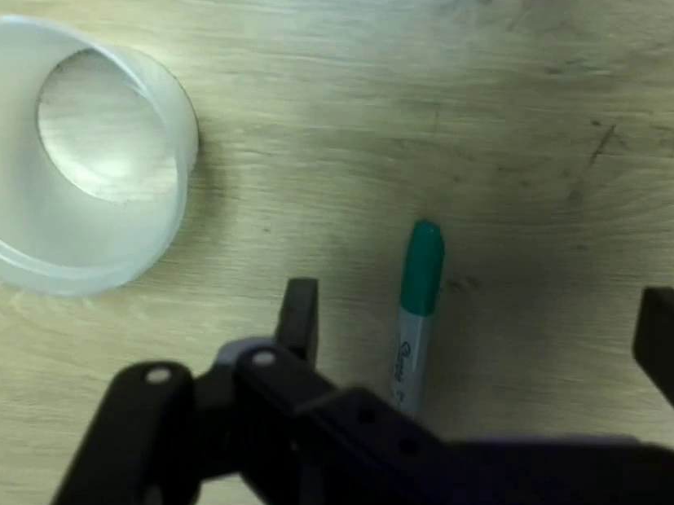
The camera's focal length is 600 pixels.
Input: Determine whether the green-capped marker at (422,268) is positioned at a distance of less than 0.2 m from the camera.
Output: no
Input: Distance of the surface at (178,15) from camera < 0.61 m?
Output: yes
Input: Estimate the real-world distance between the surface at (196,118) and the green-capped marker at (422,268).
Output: 0.14 m
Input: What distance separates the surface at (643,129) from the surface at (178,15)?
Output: 0.24 m
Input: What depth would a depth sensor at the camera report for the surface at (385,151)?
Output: 0.31 m
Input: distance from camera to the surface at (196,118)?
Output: 0.31 m
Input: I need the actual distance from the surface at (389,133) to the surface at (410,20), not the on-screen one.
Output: 0.05 m
